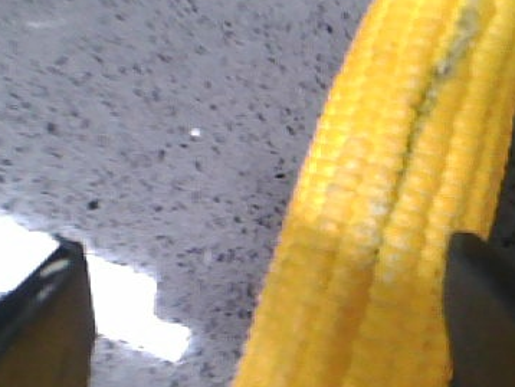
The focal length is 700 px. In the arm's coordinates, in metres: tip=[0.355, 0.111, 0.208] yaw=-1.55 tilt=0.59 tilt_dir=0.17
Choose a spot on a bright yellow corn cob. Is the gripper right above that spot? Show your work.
Bright yellow corn cob: pixel (343, 376)
Spot straight below the gripper: (288, 277)
Offset right in the image ≈ 0.012 m
Offset up in the image ≈ -0.020 m
Image right, in the arm's axes = (cos(yaw), sin(yaw)) = (cos(-1.55), sin(-1.55)) = (0.021, -1.000)
Image up, in the arm's axes = (-sin(yaw), cos(yaw)) = (1.000, 0.021)
Move = offset right × image right + offset up × image up = 0.012 × (0.021, -1.000) + (-0.020) × (1.000, 0.021) = (-0.020, -0.012) m
Goal = tip + move = (0.355, 0.111) + (-0.020, -0.012) = (0.335, 0.099) m
Length of the move = √((-0.020)² + (-0.012)²) = 0.023 m
Lined up (within 0.02 m)? 0.023 ≥ 0.02, so no
